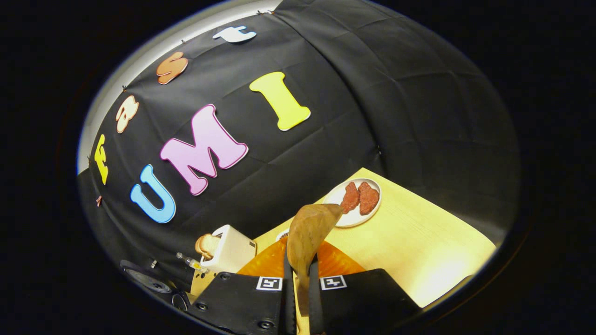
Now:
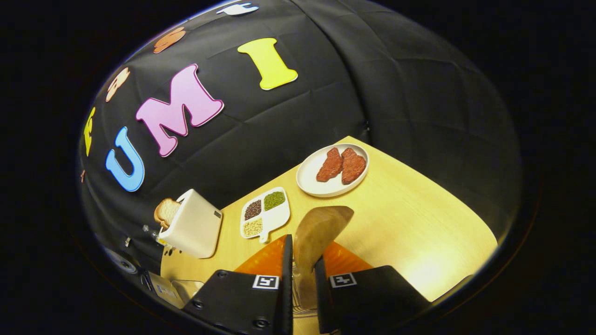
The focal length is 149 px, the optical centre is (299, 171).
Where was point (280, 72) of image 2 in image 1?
[294, 110]
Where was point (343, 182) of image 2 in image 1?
[361, 214]
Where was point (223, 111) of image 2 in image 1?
[248, 154]
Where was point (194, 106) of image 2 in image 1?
[220, 149]
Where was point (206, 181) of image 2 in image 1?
[238, 215]
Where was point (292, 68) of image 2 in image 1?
[304, 104]
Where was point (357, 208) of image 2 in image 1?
[373, 234]
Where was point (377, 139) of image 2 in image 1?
[390, 162]
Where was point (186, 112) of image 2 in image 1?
[213, 155]
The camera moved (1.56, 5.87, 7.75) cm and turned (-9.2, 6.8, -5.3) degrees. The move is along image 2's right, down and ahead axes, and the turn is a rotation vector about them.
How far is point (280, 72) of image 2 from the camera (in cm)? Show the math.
Match in image 1: (294, 110)
Lens distortion: too large to triangulate
Estimated depth ≈ 48.1 cm
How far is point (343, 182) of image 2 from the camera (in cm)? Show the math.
Match in image 1: (361, 214)
Lens distortion: too large to triangulate
Estimated depth ≈ 34.2 cm
